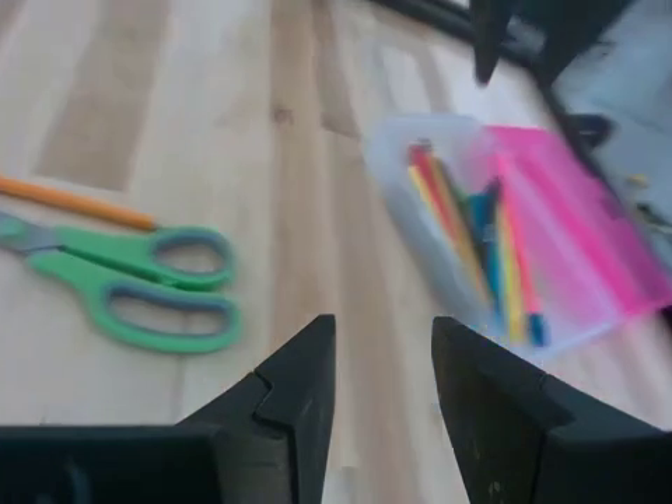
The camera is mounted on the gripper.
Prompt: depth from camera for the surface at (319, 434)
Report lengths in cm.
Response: 7.9

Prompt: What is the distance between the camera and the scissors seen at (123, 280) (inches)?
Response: 8.8

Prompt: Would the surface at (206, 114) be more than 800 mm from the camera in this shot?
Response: no

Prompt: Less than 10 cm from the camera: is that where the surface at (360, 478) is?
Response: no

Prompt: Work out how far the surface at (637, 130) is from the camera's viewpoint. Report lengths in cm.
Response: 343.1

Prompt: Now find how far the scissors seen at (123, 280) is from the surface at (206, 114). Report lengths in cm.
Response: 15.7

